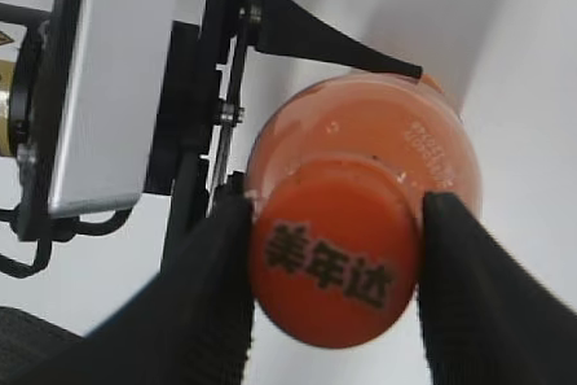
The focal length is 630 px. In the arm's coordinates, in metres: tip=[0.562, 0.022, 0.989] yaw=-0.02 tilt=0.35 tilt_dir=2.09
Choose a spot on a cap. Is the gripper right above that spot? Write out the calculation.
Cap: at (334, 266)
Where the gripper would land: (339, 244)
Error right in the image ≈ 0.002 m
Error up in the image ≈ 0.003 m
Image right, in the arm's axes = (cos(yaw), sin(yaw)) = (cos(-0.02), sin(-0.02)) = (1.000, -0.020)
Image up, in the arm's axes = (-sin(yaw), cos(yaw)) = (0.020, 1.000)
Move = error right · image right + error up · image up = 0.002 · (1.000, -0.020) + 0.003 · (0.020, 1.000) = (0.002, 0.003) m
Target = tip + move = (0.562, 0.022) + (0.002, 0.003) = (0.564, 0.025) m
Length of the move = √(0.002² + 0.003²) = 0.004 m
Lined up (within 0.02 m)? 0.004 < 0.02, so yes
